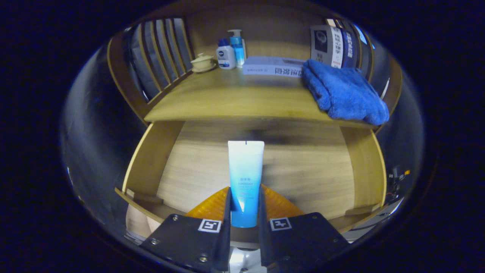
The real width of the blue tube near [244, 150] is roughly 32 mm.
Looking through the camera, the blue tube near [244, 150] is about 121 mm away.
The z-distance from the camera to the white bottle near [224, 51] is 269 mm.
